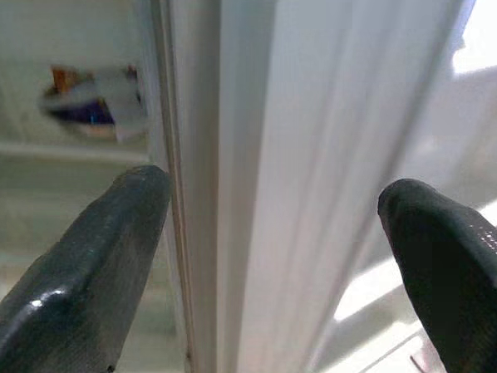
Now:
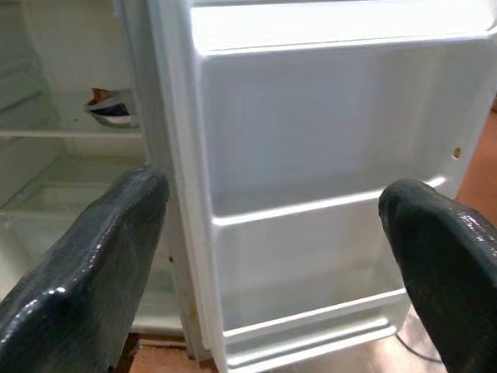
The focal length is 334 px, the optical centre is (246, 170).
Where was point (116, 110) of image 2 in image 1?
[91, 113]
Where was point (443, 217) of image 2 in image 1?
on the gripper
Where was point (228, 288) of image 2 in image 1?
out of view
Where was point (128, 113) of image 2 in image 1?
[112, 118]
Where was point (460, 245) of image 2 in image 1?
on the gripper
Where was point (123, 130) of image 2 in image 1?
[104, 147]
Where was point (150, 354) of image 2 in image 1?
out of view
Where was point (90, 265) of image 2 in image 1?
on the gripper
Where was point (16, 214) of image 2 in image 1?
out of view
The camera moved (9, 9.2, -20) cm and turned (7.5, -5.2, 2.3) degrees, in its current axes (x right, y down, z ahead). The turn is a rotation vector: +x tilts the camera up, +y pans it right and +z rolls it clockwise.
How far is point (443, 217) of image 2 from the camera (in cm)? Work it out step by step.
In image 1: it moves with the camera, so can't triangulate
Depth ≈ 7.3 cm
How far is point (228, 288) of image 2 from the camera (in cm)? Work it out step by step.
In image 1: out of view, so can't triangulate
Depth ≈ 47.9 cm
